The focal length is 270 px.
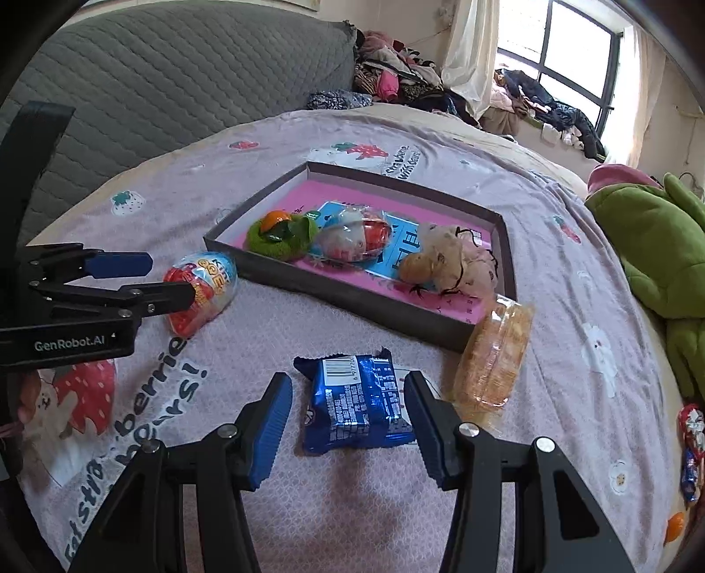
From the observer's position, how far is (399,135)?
2.013 ft

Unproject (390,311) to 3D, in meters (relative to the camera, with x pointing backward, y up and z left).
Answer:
(-0.210, -0.003, -0.031)

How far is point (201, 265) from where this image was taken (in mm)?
183

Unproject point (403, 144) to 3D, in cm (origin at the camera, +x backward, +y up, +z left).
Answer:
(-55.6, 39.2, -12.8)

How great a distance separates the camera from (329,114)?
753mm

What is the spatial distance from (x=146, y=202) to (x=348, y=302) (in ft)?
1.283

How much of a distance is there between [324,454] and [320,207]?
11.47 inches

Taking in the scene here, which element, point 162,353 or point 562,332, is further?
point 562,332

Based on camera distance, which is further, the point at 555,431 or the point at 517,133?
the point at 517,133

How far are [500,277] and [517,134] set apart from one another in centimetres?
258.7

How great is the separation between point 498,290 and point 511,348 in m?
0.112

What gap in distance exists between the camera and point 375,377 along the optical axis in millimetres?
160

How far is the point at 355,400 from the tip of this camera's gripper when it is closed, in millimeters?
23

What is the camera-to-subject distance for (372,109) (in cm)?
103.1

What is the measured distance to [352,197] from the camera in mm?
358

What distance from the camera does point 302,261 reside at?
0.862ft

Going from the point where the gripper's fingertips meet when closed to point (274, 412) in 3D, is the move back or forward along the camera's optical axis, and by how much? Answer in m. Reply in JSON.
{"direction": "back", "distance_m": 0.038}

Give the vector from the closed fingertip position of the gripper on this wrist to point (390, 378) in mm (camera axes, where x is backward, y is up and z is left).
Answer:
(-33, -7, -24)

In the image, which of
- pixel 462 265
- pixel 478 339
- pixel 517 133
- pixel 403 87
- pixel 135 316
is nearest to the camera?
pixel 135 316

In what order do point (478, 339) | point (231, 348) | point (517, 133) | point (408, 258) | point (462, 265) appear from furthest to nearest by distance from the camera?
point (517, 133)
point (408, 258)
point (462, 265)
point (231, 348)
point (478, 339)

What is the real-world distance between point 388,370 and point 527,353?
0.146 meters

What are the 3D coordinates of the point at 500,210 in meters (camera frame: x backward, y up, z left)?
(-0.388, 0.166, -0.255)

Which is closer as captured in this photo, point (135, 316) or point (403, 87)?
point (135, 316)

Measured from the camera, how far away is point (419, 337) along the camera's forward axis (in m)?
0.214

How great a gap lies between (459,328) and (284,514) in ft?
0.572

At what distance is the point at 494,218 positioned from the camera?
0.326 meters

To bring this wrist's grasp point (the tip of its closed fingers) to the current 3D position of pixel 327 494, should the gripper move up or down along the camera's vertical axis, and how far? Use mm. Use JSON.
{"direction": "down", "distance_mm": 67}
